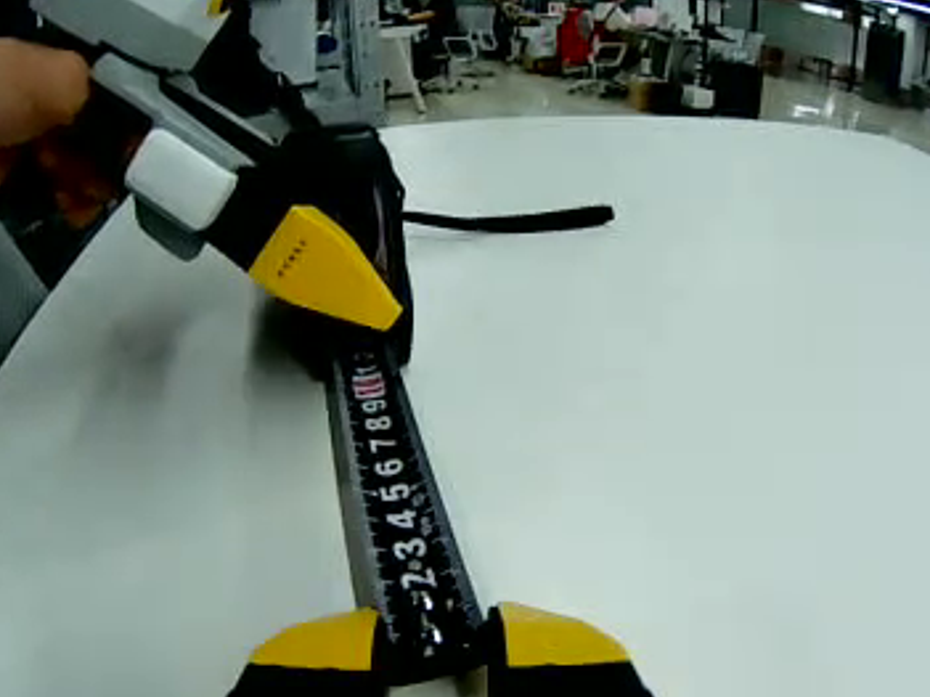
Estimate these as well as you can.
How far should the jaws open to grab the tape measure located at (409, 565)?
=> roughly 2.7 cm
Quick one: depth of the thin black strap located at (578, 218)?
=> roughly 32.3 cm
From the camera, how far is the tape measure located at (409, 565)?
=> roughly 12.6 cm
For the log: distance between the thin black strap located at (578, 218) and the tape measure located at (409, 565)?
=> roughly 25.1 cm
